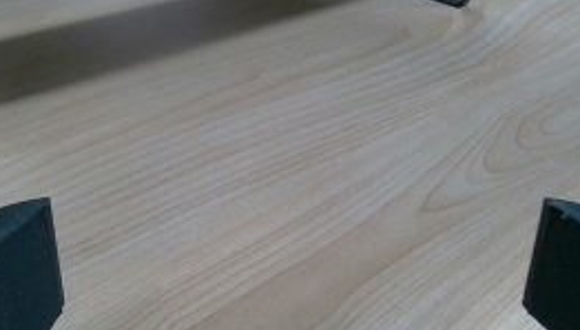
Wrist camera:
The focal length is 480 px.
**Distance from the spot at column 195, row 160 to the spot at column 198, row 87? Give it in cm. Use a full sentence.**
The 3D distance between the spot at column 198, row 87 and the spot at column 195, row 160 comes to 6.2 centimeters.

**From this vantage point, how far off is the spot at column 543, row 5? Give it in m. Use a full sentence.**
The z-distance from the camera to the spot at column 543, row 5 is 0.393 meters.

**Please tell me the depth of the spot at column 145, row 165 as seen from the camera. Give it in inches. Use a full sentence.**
The distance from the camera to the spot at column 145, row 165 is 7.4 inches.

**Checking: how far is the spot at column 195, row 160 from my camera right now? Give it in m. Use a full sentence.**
The spot at column 195, row 160 has a depth from the camera of 0.195 meters.

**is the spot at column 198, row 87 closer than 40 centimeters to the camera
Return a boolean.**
True

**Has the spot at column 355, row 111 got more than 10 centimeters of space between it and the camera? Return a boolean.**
True

